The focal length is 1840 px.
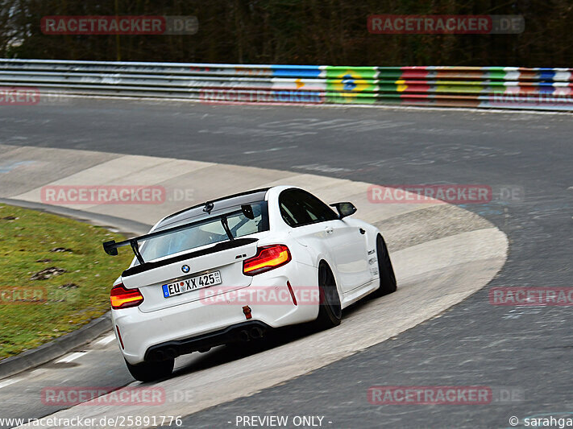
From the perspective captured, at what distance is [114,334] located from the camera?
64.8 feet

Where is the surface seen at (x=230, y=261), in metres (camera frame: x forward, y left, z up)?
(14.65, 0.44, -0.37)

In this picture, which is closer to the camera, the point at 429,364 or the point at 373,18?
the point at 429,364

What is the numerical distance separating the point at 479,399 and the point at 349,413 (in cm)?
77

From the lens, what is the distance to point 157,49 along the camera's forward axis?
73044 mm

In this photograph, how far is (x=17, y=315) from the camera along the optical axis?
20.9 m

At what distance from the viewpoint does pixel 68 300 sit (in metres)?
21.9

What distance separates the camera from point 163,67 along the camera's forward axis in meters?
57.8

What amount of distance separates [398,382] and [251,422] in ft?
3.62

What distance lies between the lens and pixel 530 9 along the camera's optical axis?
6078 cm

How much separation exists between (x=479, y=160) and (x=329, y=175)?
2848 millimetres

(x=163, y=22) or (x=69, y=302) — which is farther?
(x=163, y=22)

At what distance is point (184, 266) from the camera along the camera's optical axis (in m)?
14.7

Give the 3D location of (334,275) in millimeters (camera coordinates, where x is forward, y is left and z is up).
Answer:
(16283, -429, -543)

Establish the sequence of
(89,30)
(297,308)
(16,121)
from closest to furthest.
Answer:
(297,308), (16,121), (89,30)

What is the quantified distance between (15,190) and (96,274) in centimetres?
1569

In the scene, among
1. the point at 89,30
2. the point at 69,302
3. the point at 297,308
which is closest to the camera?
the point at 297,308

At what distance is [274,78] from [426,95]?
6792 millimetres

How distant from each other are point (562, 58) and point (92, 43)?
946 inches

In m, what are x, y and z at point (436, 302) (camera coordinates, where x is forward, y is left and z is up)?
(16.60, -1.35, -0.79)

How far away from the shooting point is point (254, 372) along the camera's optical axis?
13.7m

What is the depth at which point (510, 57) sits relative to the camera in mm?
61997

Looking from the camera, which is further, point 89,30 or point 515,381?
point 89,30
